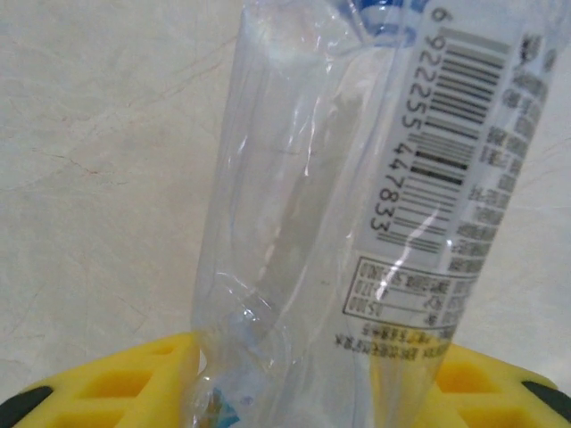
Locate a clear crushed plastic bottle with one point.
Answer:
(357, 178)

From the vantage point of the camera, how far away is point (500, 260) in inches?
5.85

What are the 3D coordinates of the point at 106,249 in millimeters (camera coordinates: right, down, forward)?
(-81, 16, 163)

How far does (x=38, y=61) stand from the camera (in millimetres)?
167

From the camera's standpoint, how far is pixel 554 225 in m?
0.147

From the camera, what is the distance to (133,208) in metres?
0.162

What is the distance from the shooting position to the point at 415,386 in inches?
2.49

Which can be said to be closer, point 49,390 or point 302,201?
point 49,390

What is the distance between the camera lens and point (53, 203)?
0.542 ft

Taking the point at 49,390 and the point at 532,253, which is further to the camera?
the point at 532,253

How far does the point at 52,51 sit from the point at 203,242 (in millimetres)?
118

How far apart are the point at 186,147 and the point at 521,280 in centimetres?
15.8

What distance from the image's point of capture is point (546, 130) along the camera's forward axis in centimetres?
14.8

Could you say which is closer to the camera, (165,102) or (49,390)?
(49,390)

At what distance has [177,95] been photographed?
6.34 inches

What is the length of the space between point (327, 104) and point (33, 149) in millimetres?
141

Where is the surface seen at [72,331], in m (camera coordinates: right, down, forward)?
(-0.098, 0.055, 0.164)
